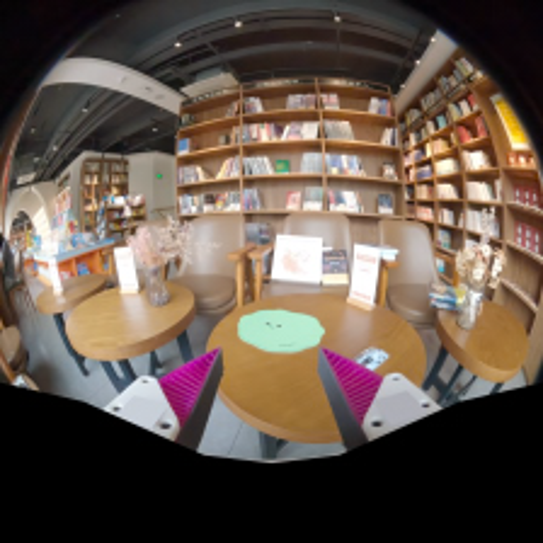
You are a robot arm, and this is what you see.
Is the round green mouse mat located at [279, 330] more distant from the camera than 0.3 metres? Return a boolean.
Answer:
True
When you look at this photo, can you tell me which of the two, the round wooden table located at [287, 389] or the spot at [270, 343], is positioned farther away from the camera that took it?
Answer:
The spot at [270, 343] sits farther back.
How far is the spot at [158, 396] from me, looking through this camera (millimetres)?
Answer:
I'd say 80 millimetres.
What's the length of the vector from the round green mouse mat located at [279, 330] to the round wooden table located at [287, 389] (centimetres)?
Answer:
The distance is about 22.1 centimetres.
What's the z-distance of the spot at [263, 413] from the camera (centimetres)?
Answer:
Approximately 32.1 centimetres.
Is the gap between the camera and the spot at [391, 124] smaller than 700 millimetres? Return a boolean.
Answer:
False
